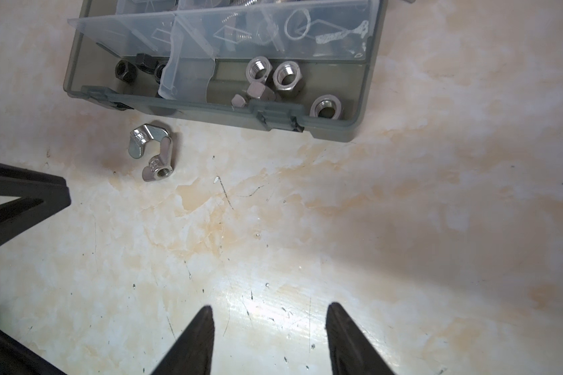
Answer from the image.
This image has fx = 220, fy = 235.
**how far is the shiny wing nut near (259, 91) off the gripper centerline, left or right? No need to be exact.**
12 mm to the left to line up with the shiny wing nut near (259, 91).

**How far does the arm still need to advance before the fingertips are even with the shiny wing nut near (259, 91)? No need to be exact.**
Still 132 mm.

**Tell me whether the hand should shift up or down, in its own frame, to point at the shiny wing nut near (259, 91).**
In the end effector's frame, the vertical direction toward the shiny wing nut near (259, 91) is up.

